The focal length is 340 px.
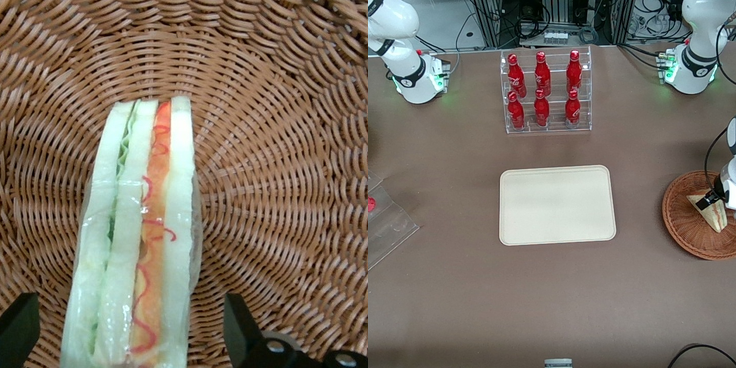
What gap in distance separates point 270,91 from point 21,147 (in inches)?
6.54

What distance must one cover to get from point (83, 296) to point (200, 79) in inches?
5.78

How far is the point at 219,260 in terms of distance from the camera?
230 mm

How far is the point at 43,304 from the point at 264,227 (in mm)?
162

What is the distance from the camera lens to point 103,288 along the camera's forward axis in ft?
0.430

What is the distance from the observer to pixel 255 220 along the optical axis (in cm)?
22.5

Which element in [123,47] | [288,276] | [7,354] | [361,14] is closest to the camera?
[7,354]

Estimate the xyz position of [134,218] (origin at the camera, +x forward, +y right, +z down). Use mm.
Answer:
(149, -22, 15)

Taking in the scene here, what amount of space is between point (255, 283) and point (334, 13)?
166mm

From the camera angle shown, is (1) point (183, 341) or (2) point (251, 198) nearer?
(1) point (183, 341)

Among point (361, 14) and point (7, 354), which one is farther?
point (361, 14)

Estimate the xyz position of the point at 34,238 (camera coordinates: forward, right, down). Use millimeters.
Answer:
(227, -105, 39)

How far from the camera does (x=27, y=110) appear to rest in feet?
0.699

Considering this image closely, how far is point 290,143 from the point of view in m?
0.216

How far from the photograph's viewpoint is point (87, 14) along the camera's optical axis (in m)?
0.190

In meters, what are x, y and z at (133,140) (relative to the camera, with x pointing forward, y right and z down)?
(0.177, -0.027, -0.023)

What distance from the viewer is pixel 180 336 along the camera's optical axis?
0.419 ft

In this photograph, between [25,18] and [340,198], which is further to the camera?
[340,198]

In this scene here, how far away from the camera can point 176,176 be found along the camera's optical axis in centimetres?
16.3

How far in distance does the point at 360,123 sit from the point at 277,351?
0.145 meters

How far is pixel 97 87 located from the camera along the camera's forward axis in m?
0.211

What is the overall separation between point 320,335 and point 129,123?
0.175 meters

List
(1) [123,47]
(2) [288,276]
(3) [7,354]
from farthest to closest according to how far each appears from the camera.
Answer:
(2) [288,276]
(1) [123,47]
(3) [7,354]
